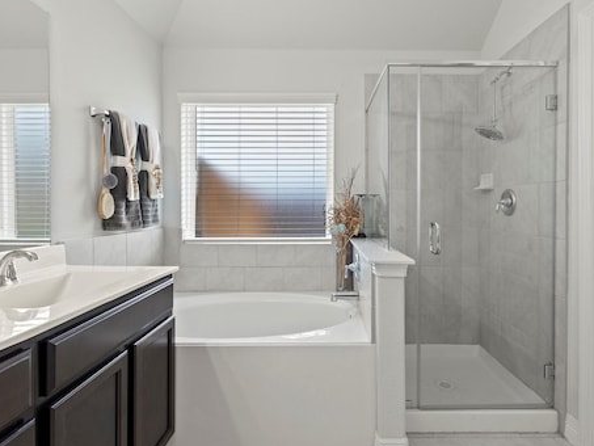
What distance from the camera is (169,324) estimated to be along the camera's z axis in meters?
1.88

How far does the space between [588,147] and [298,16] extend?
202cm

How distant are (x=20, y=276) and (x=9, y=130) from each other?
555 millimetres

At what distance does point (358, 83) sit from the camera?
3.12m

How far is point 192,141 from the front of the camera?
325cm

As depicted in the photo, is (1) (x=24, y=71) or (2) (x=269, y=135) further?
(2) (x=269, y=135)

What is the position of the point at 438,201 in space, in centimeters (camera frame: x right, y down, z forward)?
(84, -13, 245)

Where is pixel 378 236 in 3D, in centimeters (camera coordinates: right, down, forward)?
(52, 8, 265)

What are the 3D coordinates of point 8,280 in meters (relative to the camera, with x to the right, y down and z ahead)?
(-1.01, 0.20, 1.57)

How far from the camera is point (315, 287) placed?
3205mm

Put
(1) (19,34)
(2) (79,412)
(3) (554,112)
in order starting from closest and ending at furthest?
(2) (79,412) < (1) (19,34) < (3) (554,112)

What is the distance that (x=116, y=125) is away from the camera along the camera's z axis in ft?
7.73

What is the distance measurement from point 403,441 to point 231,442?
2.58 ft

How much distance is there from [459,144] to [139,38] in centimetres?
214

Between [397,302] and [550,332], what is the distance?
94 centimetres

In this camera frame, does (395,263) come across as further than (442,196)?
No

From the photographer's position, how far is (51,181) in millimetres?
1955

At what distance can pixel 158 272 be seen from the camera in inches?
69.0

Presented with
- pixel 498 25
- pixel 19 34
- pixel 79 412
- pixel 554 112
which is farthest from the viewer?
pixel 498 25

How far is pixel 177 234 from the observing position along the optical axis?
10.6 feet

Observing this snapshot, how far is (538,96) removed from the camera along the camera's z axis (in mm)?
2172

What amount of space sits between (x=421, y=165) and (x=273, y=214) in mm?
1268

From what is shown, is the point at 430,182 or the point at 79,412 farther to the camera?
the point at 430,182
